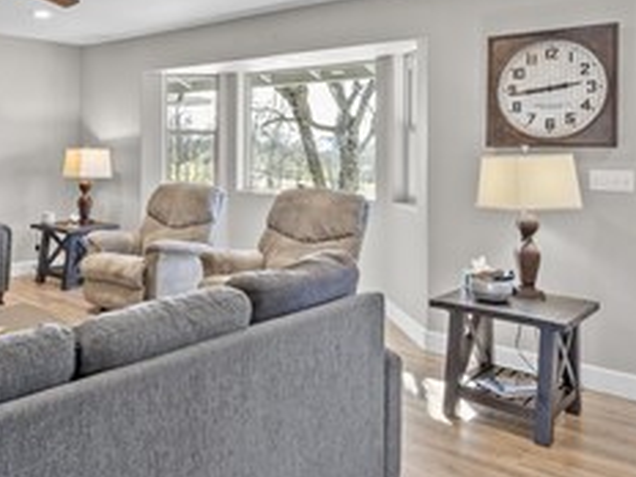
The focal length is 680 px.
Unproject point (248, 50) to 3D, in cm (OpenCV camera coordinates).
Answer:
(-59, -152, 526)

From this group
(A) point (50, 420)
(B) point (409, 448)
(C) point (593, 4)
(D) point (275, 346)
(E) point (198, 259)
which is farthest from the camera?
(E) point (198, 259)

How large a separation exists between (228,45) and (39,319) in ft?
8.57

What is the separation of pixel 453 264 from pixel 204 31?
2.82 m

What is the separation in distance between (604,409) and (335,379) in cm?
208

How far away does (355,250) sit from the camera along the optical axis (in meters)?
4.31

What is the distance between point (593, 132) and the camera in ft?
12.8

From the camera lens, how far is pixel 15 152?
6.08 meters

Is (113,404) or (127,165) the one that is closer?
(113,404)

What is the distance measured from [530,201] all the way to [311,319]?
67.4 inches

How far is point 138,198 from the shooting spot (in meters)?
6.30

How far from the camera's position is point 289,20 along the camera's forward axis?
5.02 metres

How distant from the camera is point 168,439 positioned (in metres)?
1.64

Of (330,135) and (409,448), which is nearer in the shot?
(409,448)

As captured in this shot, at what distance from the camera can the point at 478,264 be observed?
12.2ft

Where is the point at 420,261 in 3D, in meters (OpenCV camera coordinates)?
(0.60, 0.12, 4.60)

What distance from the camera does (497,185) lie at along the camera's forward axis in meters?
3.55

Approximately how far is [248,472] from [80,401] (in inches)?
25.4

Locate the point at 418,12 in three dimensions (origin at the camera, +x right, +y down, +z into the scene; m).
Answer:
(0.60, -1.47, 4.39)

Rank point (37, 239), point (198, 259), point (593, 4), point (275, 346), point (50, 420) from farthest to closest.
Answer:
point (37, 239), point (198, 259), point (593, 4), point (275, 346), point (50, 420)

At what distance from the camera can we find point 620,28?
377 cm

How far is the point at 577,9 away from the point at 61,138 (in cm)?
481
